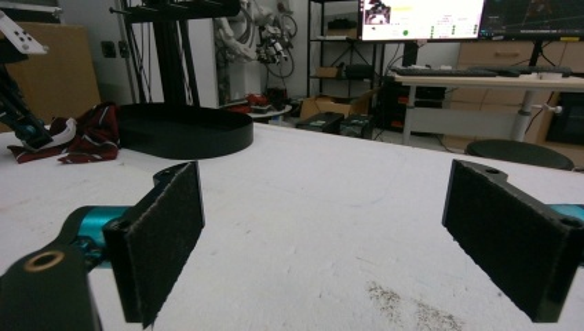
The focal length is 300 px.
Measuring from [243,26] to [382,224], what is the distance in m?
2.974

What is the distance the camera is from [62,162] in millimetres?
368

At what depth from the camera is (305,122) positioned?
174.9 centimetres

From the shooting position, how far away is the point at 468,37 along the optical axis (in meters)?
1.507

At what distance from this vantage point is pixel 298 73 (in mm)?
3330

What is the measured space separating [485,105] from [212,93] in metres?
2.127

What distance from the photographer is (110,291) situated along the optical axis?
0.176m

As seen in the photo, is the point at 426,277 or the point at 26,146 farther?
the point at 26,146

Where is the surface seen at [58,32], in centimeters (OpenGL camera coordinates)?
(-105.4, 60.0, -134.5)

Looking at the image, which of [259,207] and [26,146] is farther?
[26,146]

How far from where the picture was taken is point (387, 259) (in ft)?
0.660

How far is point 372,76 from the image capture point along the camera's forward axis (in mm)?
2824

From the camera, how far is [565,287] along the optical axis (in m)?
0.063

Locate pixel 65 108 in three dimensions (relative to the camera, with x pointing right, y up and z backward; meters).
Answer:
(-1.070, 0.269, -1.405)

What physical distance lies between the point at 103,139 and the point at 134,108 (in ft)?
0.572

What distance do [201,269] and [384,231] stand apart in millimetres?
138

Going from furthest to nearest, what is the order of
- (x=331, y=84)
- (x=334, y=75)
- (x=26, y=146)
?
(x=331, y=84)
(x=334, y=75)
(x=26, y=146)

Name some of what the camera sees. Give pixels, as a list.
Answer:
- tie (88, 135)
- tray (186, 130)
